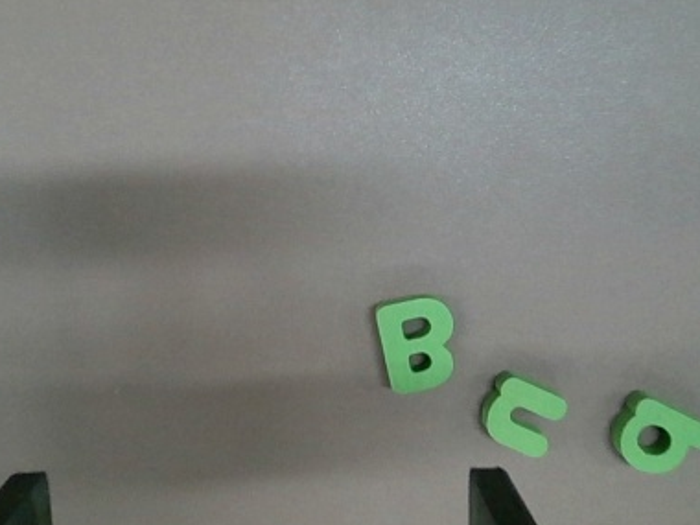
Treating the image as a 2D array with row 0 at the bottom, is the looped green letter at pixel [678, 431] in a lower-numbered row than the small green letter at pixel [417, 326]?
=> yes
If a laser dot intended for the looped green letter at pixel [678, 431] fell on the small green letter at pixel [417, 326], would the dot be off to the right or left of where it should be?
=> left
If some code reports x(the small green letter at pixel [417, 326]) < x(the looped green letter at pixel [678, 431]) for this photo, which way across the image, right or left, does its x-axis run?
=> right
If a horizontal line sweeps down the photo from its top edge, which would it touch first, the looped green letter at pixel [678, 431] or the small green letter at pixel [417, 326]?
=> the small green letter
